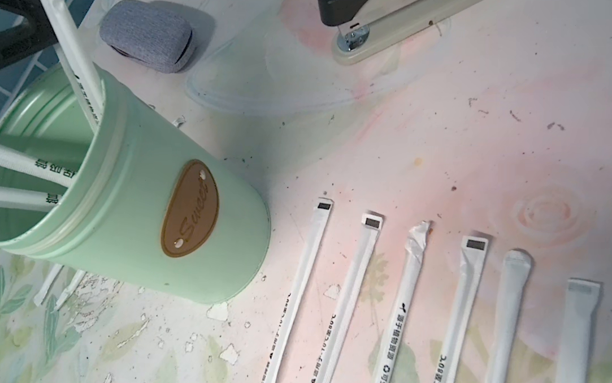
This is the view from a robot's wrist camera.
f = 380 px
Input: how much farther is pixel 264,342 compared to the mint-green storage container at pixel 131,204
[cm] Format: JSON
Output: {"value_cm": 8.1}
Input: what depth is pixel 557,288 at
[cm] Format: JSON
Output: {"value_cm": 21.4}
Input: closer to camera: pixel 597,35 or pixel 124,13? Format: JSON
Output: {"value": "pixel 597,35"}
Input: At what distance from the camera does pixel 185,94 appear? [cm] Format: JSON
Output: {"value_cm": 43.1}
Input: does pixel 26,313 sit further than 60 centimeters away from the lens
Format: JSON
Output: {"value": false}
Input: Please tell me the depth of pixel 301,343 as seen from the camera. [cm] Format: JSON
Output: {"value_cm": 26.5}
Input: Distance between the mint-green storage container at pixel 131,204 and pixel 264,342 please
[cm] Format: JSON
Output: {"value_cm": 14.1}
